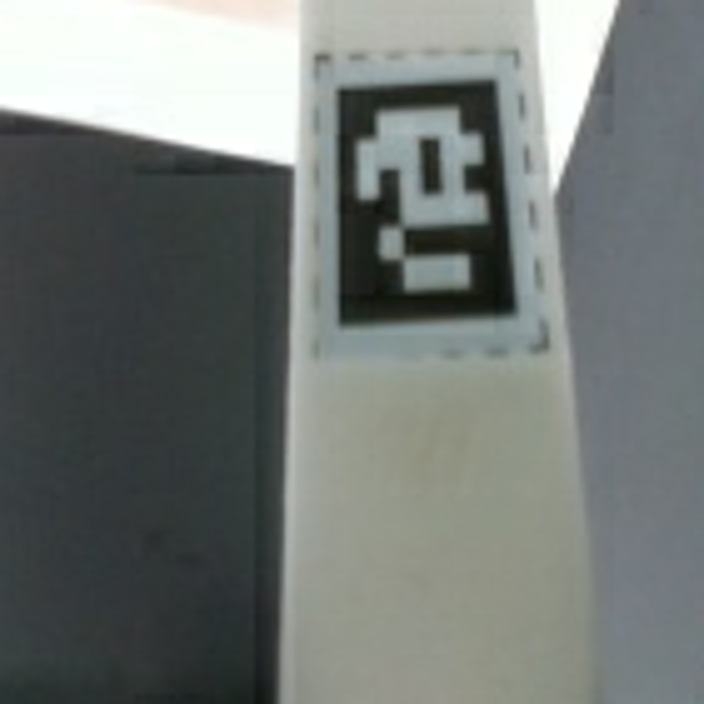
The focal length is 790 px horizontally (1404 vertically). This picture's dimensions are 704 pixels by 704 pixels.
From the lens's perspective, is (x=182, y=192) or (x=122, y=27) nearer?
(x=122, y=27)

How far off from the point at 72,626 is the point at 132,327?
0.120 metres

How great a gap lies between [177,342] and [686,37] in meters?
0.153

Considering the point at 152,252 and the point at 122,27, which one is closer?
the point at 122,27

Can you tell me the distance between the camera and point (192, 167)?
213 millimetres

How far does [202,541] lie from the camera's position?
30.1 centimetres

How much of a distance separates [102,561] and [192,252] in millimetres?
111

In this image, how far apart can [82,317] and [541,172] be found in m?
0.186

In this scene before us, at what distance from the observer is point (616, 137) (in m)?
0.211

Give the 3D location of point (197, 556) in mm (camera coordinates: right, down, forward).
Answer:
(-59, 44, 305)

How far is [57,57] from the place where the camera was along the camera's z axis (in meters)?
0.157

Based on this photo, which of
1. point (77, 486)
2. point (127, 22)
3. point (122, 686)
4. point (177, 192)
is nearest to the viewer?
point (127, 22)

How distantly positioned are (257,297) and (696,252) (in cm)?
13.1

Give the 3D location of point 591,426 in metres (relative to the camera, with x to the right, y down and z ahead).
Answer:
(0.084, 0.015, 0.272)

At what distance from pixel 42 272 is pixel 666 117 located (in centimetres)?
17.5

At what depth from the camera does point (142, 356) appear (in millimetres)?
249

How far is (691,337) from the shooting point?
0.819ft

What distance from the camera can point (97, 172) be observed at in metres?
0.213

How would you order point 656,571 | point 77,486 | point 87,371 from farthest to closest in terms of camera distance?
point 656,571 > point 77,486 > point 87,371

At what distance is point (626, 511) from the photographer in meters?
0.297

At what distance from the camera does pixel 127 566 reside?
308 mm

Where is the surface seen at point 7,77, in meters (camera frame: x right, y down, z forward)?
(-0.068, -0.030, 0.159)

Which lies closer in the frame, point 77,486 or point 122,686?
point 77,486
